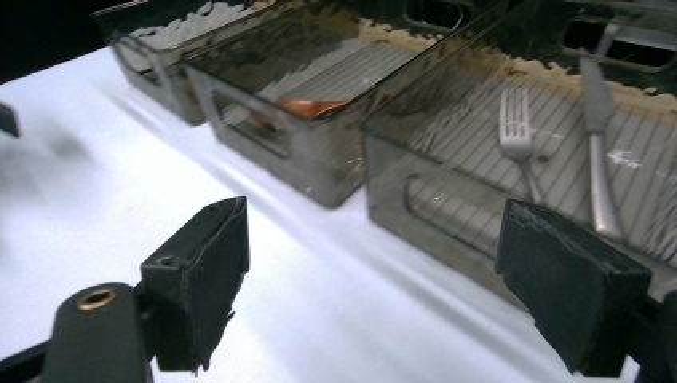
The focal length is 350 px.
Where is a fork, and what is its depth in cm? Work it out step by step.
Pixel: (518, 136)
Edge pixels: (502, 149), (532, 144)
Size in pixels = √((532 − 502)² + (149 − 144)²) = 30 px
Physical size ≈ 2.3 cm
Depth = focal length × physical size ÷ size in pixels = 350 × 2.3 ÷ 30 = 26.8 cm
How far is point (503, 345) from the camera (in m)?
0.175
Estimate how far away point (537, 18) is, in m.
0.319
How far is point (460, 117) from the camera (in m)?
0.304
